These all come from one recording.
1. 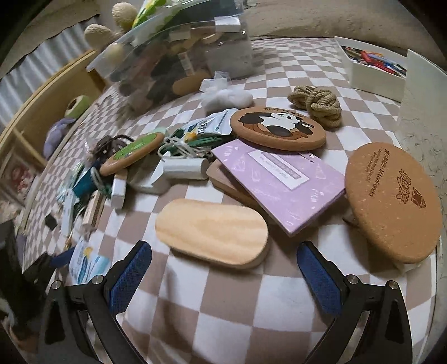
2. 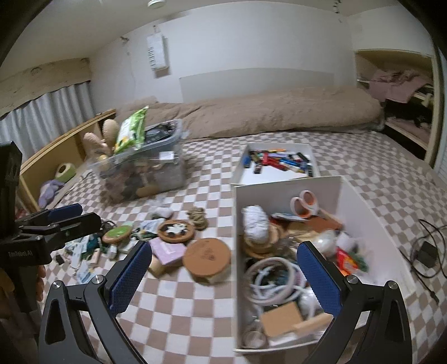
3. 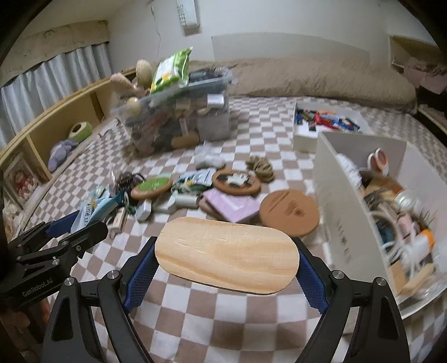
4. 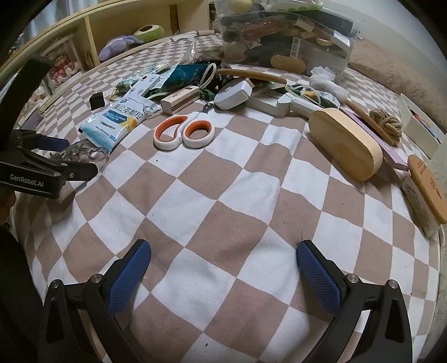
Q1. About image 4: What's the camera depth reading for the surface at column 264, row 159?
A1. I'd say 14.3 cm.

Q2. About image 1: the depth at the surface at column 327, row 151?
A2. 14.3 cm or so.

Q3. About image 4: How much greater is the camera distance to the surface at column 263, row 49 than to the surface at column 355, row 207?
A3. 19.6 cm, approximately.

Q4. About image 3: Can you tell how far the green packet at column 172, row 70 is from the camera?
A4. I'd say 34.8 cm.

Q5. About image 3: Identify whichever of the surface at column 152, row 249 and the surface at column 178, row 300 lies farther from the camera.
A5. The surface at column 178, row 300, I'd say.

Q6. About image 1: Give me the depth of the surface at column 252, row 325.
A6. 8.9 cm from the camera.

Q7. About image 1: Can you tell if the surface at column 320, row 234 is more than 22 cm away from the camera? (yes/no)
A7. no

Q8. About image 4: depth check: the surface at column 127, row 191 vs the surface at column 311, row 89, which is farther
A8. It's the surface at column 311, row 89.

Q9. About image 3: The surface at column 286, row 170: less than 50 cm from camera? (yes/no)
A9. yes

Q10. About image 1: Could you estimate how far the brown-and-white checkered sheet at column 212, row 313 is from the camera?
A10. About 10.1 cm.

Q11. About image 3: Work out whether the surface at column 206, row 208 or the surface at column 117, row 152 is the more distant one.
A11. The surface at column 117, row 152 is more distant.

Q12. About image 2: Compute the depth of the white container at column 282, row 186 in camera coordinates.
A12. 36.5 cm from the camera.

